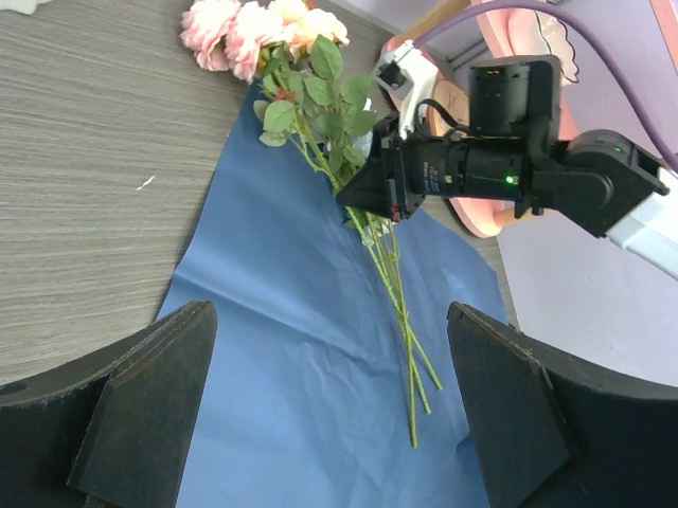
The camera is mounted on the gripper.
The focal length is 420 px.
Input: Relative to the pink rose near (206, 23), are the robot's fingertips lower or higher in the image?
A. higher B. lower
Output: B.
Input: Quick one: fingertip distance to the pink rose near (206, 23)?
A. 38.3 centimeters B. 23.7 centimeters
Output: A.
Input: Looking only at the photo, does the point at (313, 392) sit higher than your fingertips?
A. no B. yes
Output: A.
